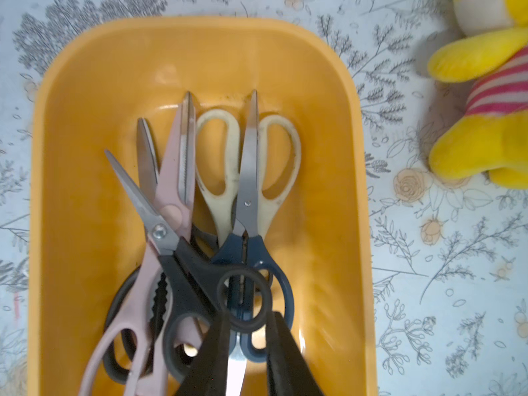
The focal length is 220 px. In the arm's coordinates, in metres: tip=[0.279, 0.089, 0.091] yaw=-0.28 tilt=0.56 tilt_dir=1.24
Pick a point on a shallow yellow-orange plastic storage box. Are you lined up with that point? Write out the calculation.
Shallow yellow-orange plastic storage box: at (123, 75)
Going straight down, the gripper lands at: (246, 294)
Gap right in the image ≈ -0.075 m
Gap up in the image ≈ 0.119 m
Image right, in the arm's axes = (cos(yaw), sin(yaw)) = (cos(-0.28), sin(-0.28)) = (0.961, -0.276)
Image up, in the arm's axes = (-sin(yaw), cos(yaw)) = (0.276, 0.961)
Move = gap right × image right + gap up × image up = -0.075 × (0.961, -0.276) + 0.119 × (0.276, 0.961) = (-0.039, 0.135) m
New position = tip + move = (0.279, 0.089) + (-0.039, 0.135) = (0.240, 0.224) m
Length of the move = √((-0.039)² + 0.135²) = 0.141 m
Lined up (within 0.02 m)? 0.141 ≥ 0.02, so no
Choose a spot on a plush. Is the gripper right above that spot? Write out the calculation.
Plush: at (508, 137)
Going straight down, the gripper lands at: (246, 294)
Gap right in the image ≈ 0.160 m
Gap up in the image ≈ 0.090 m
Image right, in the arm's axes = (cos(yaw), sin(yaw)) = (cos(-0.28), sin(-0.28)) = (0.961, -0.276)
Image up, in the arm's axes = (-sin(yaw), cos(yaw)) = (0.276, 0.961)
Move = gap right × image right + gap up × image up = 0.160 × (0.961, -0.276) + 0.090 × (0.276, 0.961) = (0.179, 0.042) m
New position = tip + move = (0.279, 0.089) + (0.179, 0.042) = (0.458, 0.131) m
Length of the move = √(0.179² + 0.042²) = 0.184 m
Lined up (within 0.02 m)? 0.184 ≥ 0.02, so no
